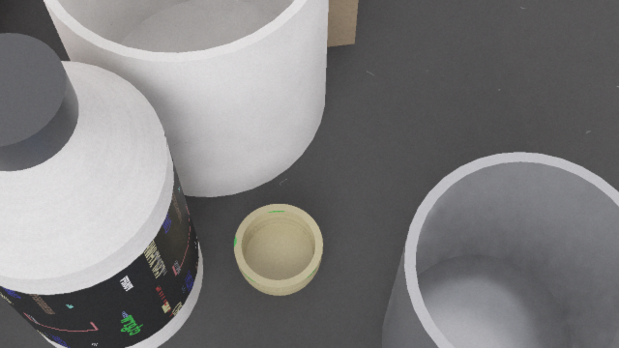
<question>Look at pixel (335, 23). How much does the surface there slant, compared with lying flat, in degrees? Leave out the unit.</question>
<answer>90</answer>
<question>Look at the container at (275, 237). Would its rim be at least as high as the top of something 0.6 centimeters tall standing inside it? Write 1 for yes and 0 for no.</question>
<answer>1</answer>
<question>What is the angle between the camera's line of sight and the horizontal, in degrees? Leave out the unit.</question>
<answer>66</answer>
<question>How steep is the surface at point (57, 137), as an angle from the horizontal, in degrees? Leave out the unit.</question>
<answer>90</answer>
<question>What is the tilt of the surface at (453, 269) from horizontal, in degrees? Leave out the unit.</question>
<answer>0</answer>
